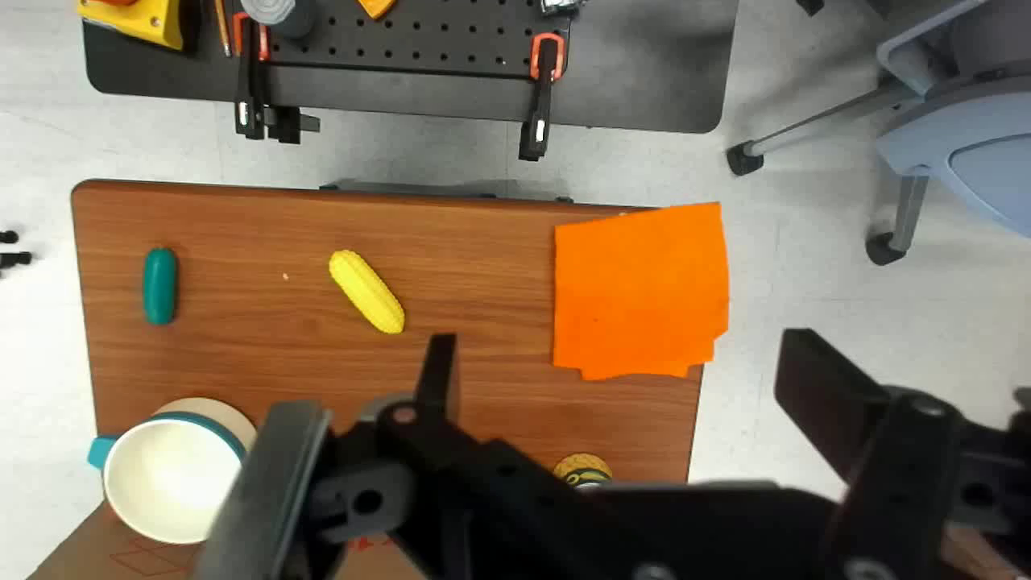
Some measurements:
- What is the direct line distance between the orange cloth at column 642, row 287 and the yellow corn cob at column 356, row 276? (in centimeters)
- Estimated: 26.1 centimeters.
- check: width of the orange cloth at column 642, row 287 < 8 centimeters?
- no
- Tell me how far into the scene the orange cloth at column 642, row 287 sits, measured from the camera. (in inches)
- 21.8 inches.
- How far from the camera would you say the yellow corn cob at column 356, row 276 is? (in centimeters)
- That's 52.3 centimeters.
